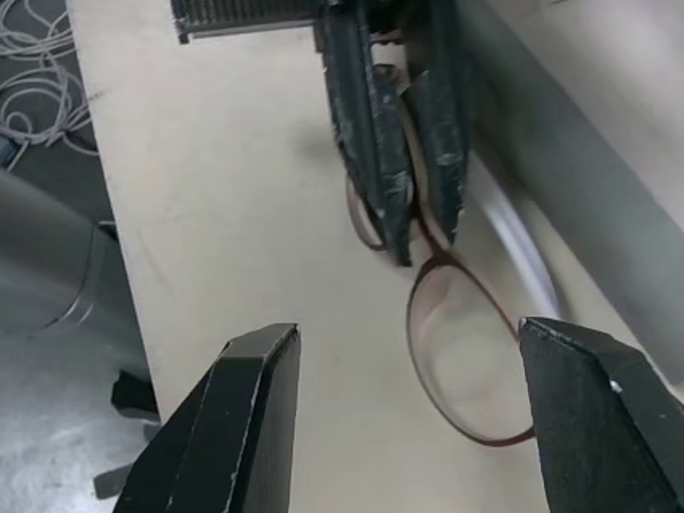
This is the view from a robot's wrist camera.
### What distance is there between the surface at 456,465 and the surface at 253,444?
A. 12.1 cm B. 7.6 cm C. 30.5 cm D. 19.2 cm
A

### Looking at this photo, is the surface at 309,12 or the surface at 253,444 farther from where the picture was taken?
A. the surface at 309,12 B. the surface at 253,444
A

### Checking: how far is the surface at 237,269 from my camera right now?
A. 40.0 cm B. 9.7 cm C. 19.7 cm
C

